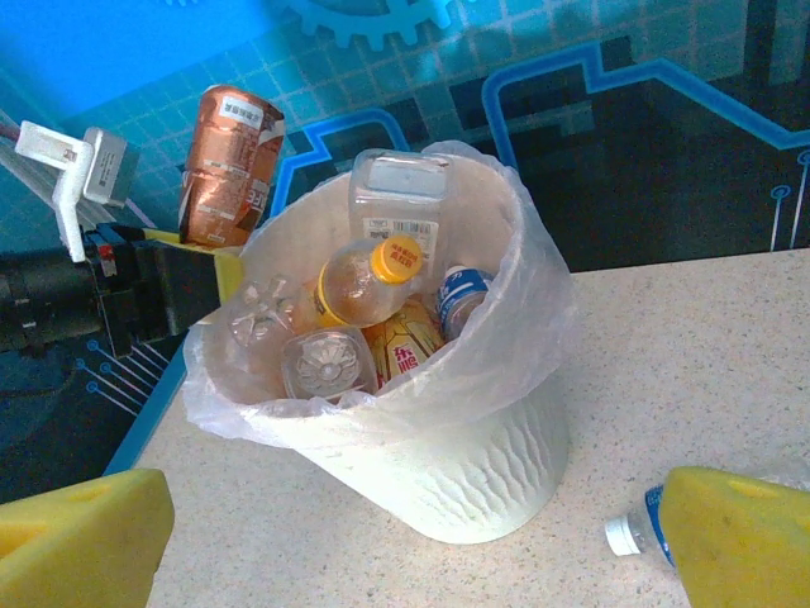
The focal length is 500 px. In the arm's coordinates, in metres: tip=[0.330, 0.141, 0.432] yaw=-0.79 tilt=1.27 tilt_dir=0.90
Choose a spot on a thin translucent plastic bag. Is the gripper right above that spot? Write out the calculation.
Thin translucent plastic bag: pixel (506, 343)
Going straight down, the gripper lands: below the image
Gap right in the image ≈ 0.004 m
Gap up in the image ≈ 0.146 m
Image right, in the arm's axes = (cos(yaw), sin(yaw)) = (cos(-0.79), sin(-0.79)) = (0.704, -0.710)
Image up, in the arm's axes = (-sin(yaw), cos(yaw)) = (0.710, 0.704)
Move = gap right × image right + gap up × image up = 0.004 × (0.704, -0.710) + 0.146 × (0.710, 0.704) = (0.106, 0.100) m
Goal = tip + move = (0.330, 0.141) + (0.106, 0.100) = (0.436, 0.241) m
Distance to move = √(0.106² + 0.100²) = 0.146 m
Lined up (within 0.02 m)? 0.146 ≥ 0.02, so no
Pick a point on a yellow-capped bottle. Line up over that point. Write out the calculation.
Yellow-capped bottle: pixel (368, 280)
Going straight down, the gripper lands: below the image
Gap right in the image ≈ -0.079 m
Gap up in the image ≈ 0.219 m
Image right, in the arm's axes = (cos(yaw), sin(yaw)) = (cos(-0.79), sin(-0.79)) = (0.704, -0.710)
Image up, in the arm's axes = (-sin(yaw), cos(yaw)) = (0.710, 0.704)
Move = gap right × image right + gap up × image up = -0.079 × (0.704, -0.710) + 0.219 × (0.710, 0.704) = (0.100, 0.210) m
Goal = tip + move = (0.330, 0.141) + (0.100, 0.210) = (0.430, 0.351) m
Distance to move = √(0.100² + 0.210²) = 0.233 m
Lined up already (within 0.02 m)? 0.233 ≥ 0.02, so no
